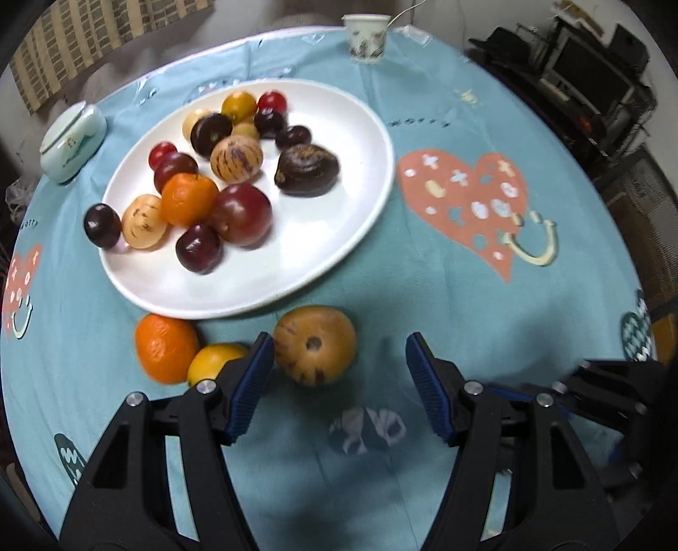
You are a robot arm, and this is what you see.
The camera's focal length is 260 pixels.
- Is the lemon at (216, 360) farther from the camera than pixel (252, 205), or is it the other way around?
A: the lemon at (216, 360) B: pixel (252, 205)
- B
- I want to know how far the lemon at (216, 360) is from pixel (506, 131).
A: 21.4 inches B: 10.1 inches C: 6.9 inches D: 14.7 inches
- D
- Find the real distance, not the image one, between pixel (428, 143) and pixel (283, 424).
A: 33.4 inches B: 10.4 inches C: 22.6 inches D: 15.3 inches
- B
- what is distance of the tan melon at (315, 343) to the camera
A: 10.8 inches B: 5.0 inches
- B
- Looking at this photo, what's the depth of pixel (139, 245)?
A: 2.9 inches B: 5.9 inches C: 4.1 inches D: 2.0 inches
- B
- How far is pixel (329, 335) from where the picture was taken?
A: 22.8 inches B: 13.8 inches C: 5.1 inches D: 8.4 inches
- C
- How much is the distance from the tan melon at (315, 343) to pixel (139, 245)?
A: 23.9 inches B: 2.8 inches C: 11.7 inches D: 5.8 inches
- D
